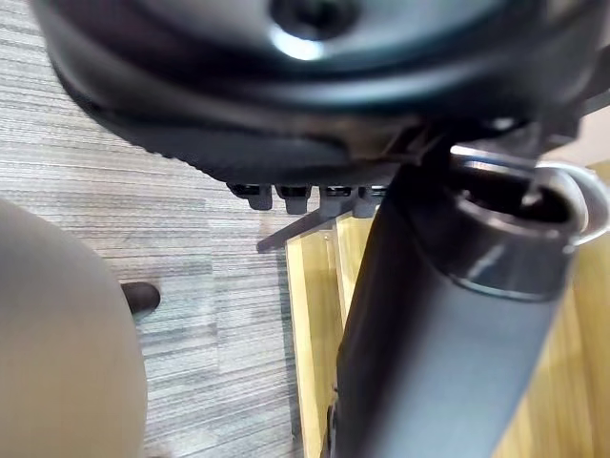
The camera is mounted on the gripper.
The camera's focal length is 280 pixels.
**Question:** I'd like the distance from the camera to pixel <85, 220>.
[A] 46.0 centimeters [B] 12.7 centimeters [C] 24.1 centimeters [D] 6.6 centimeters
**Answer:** A

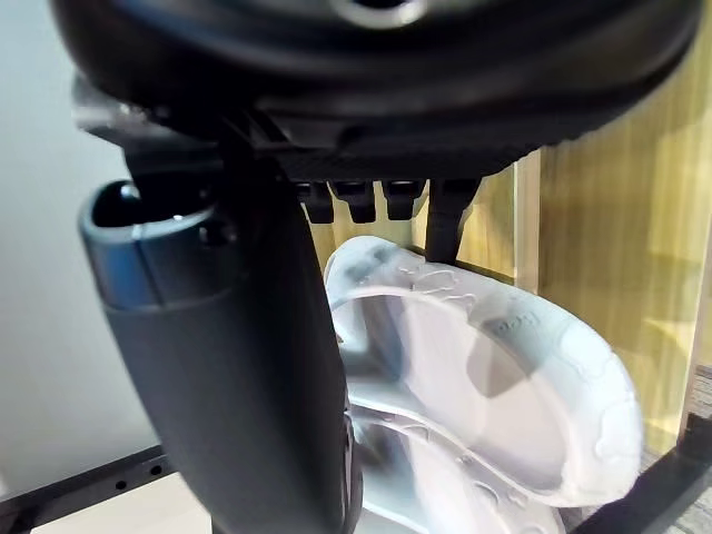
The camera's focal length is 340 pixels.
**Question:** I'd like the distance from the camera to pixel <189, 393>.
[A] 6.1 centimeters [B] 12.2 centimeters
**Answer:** A

